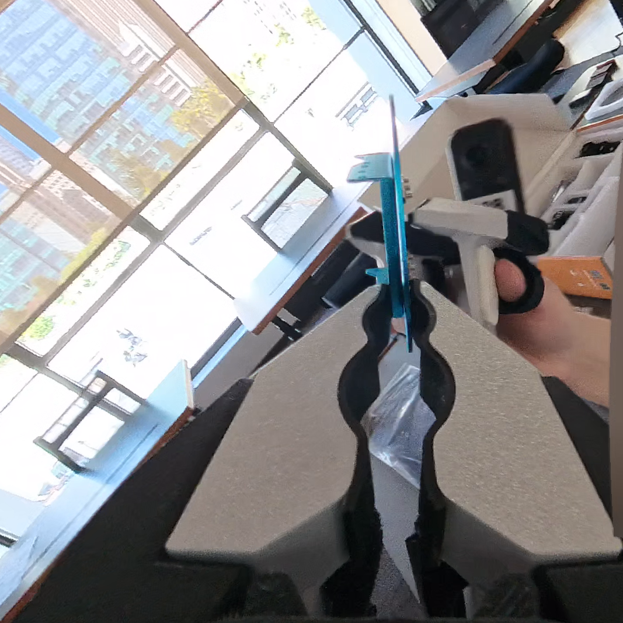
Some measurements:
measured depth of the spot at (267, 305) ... 1.881m.
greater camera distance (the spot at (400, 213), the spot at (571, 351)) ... The spot at (571, 351).
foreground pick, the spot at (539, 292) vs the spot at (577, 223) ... The spot at (539, 292).
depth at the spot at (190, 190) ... 3.858m.
